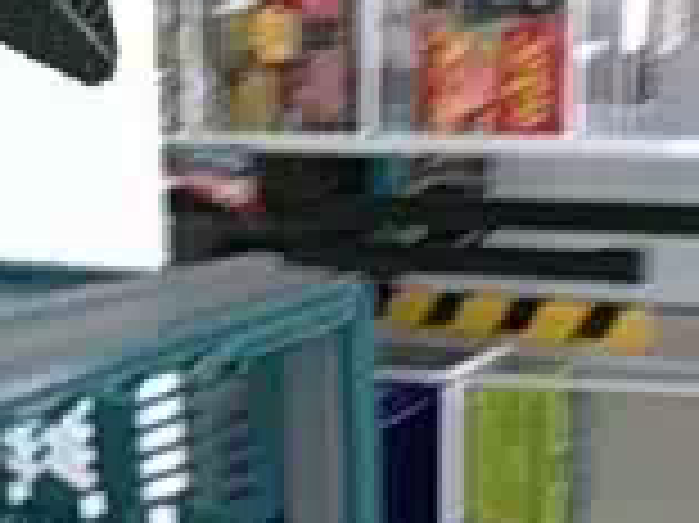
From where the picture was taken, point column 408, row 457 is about 204.8 cm away.
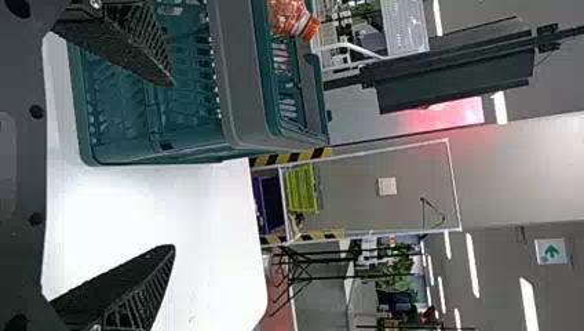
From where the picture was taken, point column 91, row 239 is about 34.5 cm away.
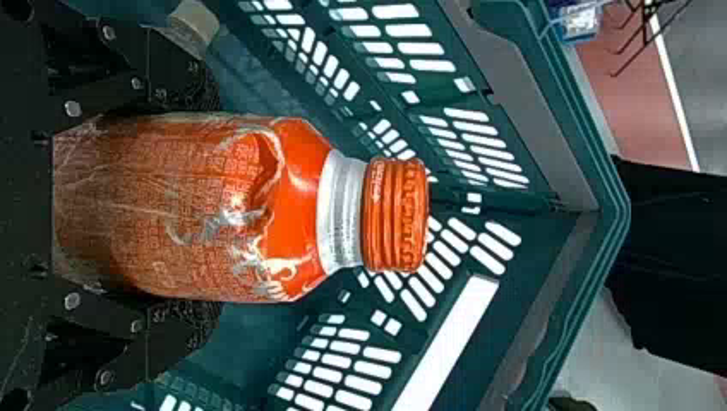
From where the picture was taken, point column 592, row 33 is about 191.9 cm away.
